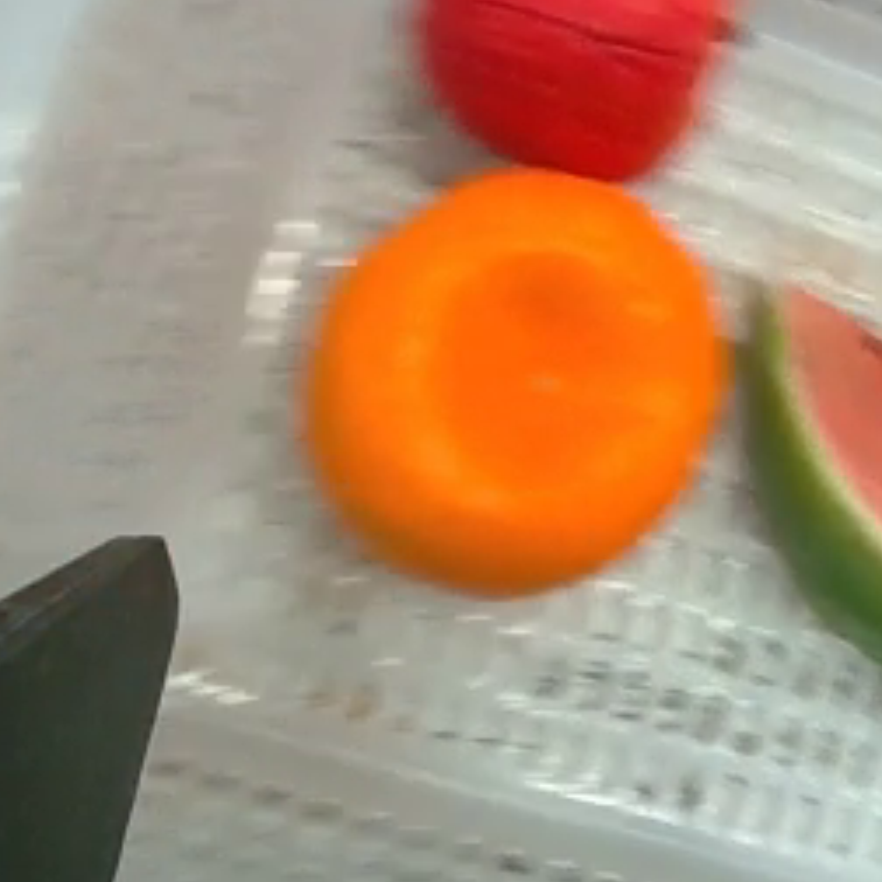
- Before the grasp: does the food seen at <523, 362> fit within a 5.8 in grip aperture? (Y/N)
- Y
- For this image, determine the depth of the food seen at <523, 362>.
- The depth is 10.0 in.
